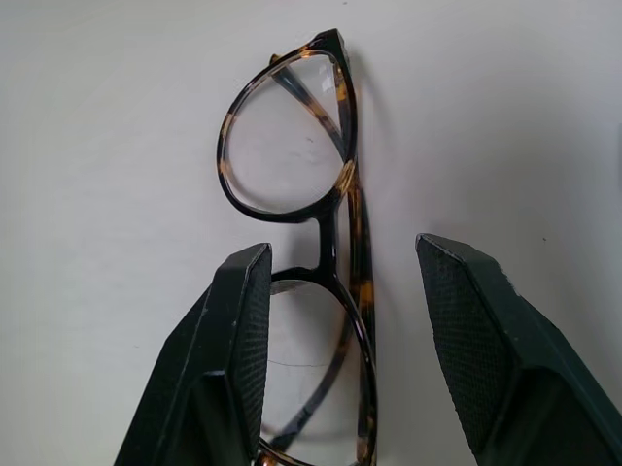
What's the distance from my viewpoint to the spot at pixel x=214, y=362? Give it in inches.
2.4 in.
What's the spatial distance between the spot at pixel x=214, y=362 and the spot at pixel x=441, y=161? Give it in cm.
9.8 cm.
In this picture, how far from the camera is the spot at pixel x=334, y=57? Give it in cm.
12.4 cm.
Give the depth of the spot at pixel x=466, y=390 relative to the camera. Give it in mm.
73 mm.
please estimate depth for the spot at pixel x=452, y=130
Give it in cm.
12.8 cm.
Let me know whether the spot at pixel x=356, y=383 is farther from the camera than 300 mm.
No.
